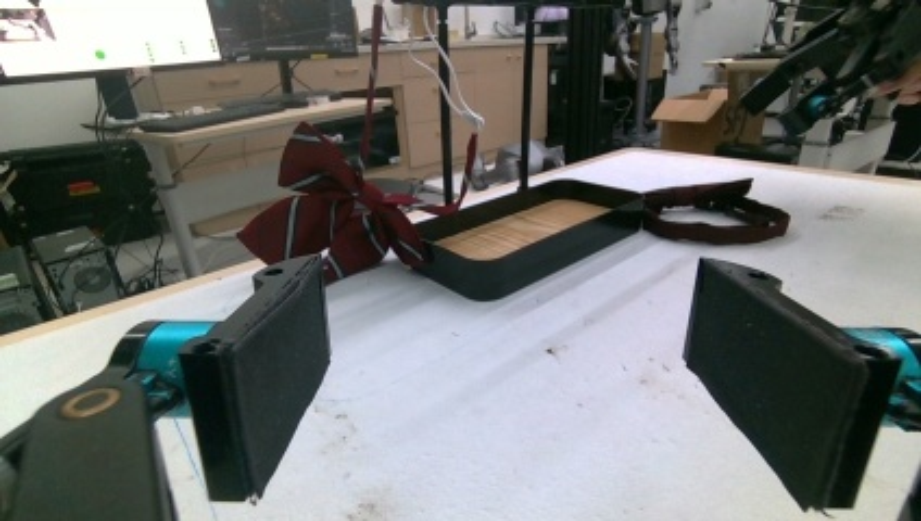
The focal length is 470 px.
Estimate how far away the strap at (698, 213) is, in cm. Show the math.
True span ≈ 11.9 cm
Edges: (643, 217), (777, 209)
Span in the image = √((777 − 643)² + (217 − 209)²) = 134 px
Distance = focal length × true span ÷ span in the image = 470 × 11.9 ÷ 134 = 41.7 cm
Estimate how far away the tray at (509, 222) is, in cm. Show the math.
True span ≈ 19.4 cm
Edges: (419, 273), (641, 202)
Span in the image = √((641 − 419)² + (273 − 202)²) = 233 px
Distance = focal length × true span ÷ span in the image = 470 × 19.4 ÷ 233 = 39.1 cm
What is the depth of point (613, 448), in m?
0.196
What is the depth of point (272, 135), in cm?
232.8
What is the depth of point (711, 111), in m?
2.065
